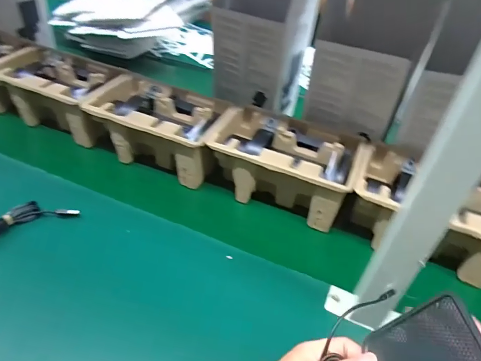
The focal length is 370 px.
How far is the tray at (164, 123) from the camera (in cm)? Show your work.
Edges: (82, 109), (208, 148)
True span ≈ 23.7 cm
Span in pixels = √((208 − 82)² + (148 − 109)²) = 132 px
Distance = focal length × true span ÷ span in pixels = 370 × 23.7 ÷ 132 = 66.4 cm
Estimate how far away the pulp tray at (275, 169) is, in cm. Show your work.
Edges: (206, 138), (353, 188)
True span ≈ 25.9 cm
Span in pixels = √((353 − 206)² + (188 − 138)²) = 155 px
Distance = focal length × true span ÷ span in pixels = 370 × 25.9 ÷ 155 = 61.8 cm
